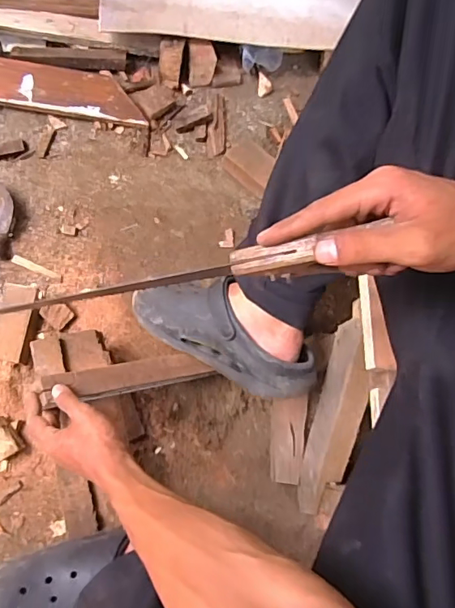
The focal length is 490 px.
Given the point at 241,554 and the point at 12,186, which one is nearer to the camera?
the point at 241,554

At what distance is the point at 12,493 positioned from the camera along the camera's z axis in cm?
63.2

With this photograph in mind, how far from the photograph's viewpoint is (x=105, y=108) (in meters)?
0.81

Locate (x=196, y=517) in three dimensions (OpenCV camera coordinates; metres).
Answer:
(-0.027, 0.153, 0.351)

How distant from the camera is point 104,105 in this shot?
2.673 ft

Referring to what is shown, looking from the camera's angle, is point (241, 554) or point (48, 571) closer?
point (241, 554)

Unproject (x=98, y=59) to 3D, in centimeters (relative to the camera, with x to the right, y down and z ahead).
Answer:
(-23.8, -43.7, 84.0)

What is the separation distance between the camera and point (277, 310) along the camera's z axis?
23.63 inches

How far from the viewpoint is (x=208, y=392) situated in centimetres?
74.2

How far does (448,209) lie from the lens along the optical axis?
328mm

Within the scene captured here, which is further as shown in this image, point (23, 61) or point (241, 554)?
point (23, 61)

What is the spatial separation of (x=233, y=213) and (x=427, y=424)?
538 mm

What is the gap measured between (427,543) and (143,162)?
68.8 centimetres

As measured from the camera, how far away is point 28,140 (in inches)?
31.52

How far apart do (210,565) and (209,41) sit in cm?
82.5

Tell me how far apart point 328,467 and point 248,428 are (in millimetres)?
129

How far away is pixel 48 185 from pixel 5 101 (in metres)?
0.17

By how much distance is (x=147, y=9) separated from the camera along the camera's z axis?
0.82 m

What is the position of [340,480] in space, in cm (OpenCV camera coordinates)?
(13.4, 22.9, 67.5)

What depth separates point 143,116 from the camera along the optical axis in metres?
0.83

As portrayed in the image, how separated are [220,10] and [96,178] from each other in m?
0.37

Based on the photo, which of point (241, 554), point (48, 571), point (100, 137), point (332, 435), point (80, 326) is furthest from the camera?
point (100, 137)

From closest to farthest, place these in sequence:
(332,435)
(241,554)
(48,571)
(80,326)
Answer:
(241,554) → (48,571) → (332,435) → (80,326)
